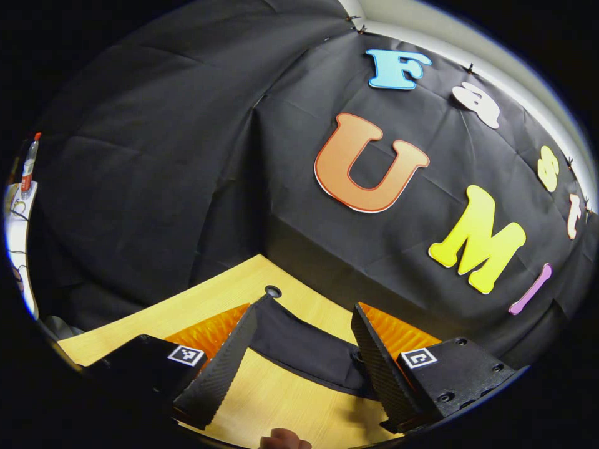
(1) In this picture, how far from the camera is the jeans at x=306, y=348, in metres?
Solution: 0.360 m
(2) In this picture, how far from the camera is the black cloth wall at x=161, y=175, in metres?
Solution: 0.483 m
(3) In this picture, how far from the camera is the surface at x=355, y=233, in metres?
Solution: 0.563 m
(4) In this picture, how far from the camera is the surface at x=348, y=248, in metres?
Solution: 0.568 m
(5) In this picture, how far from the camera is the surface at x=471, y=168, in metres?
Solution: 0.425 m
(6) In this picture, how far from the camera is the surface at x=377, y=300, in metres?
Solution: 0.565 m
